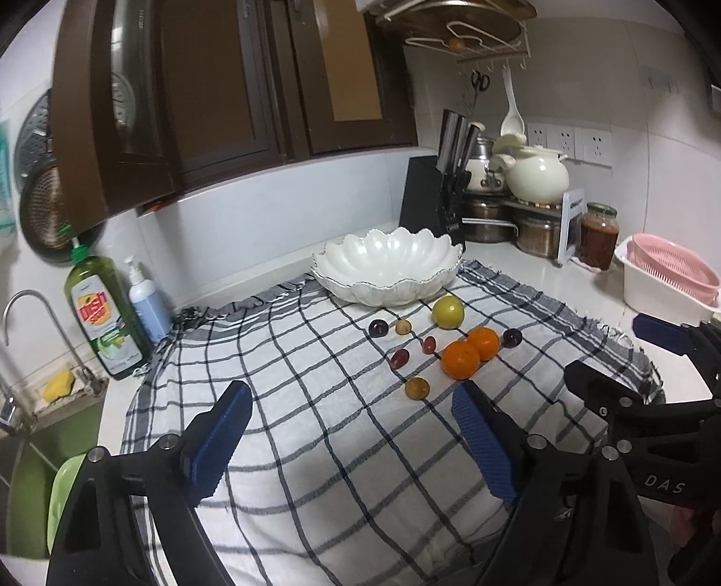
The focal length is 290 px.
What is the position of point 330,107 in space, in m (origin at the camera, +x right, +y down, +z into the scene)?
(-0.070, -0.469, 0.612)

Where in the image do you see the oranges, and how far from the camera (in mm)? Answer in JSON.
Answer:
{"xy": [461, 359], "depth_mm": 308}

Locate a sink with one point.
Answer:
(38, 436)

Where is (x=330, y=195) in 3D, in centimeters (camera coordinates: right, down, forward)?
(-6.7, -22.4, 63.4)

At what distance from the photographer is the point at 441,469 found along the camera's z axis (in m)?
0.222

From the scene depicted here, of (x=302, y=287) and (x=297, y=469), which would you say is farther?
(x=302, y=287)

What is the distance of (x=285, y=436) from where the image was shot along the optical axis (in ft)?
0.913

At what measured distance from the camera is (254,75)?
54.2 cm

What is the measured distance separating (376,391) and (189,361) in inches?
12.65

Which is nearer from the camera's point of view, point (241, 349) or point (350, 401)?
point (350, 401)

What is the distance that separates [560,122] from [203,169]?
2.997 feet

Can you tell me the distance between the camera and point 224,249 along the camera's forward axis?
0.542 metres

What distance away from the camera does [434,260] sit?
574 millimetres

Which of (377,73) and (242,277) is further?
(377,73)

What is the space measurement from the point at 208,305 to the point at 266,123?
0.474 m

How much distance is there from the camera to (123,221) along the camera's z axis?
39.7cm

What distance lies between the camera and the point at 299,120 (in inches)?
23.11

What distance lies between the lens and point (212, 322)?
0.489 m

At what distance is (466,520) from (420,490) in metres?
0.052

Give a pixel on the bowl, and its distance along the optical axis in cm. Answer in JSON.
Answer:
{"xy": [386, 264], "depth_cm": 62.2}
